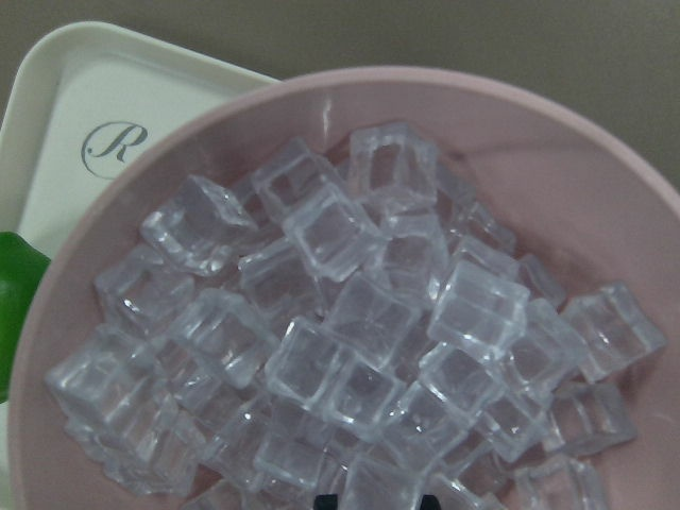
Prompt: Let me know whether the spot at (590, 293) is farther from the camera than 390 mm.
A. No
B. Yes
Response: A

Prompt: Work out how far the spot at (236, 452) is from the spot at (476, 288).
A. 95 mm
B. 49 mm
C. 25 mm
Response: A

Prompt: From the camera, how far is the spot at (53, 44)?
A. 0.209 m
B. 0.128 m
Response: A

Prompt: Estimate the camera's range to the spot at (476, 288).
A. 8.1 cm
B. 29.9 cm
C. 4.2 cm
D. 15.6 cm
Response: D

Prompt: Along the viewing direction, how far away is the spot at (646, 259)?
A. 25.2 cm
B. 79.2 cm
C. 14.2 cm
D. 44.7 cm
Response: C

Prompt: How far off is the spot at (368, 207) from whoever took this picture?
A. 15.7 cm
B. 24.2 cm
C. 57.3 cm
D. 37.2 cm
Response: A

